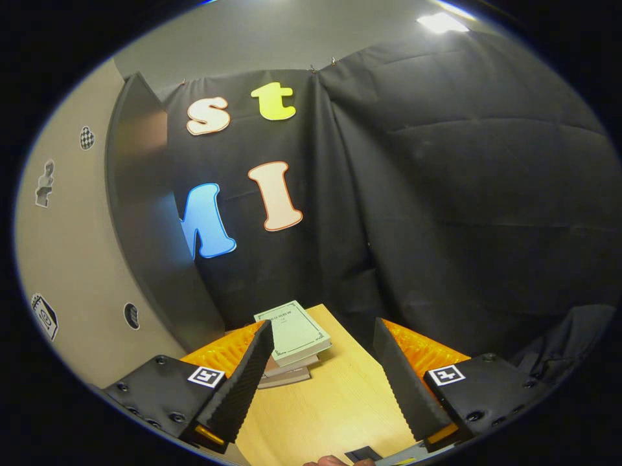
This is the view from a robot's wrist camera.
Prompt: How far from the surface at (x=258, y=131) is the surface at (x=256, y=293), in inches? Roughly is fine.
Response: It comes to 31 inches.

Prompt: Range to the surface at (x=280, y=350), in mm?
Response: Somewhere near 435 millimetres.

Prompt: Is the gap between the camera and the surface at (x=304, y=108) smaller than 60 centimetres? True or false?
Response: False.

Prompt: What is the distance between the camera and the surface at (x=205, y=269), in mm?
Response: Roughly 707 millimetres from the viewpoint.

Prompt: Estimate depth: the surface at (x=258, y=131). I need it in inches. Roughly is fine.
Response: About 31 inches from the camera.

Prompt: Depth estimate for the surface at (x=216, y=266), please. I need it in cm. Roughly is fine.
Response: Looks like 73 centimetres.

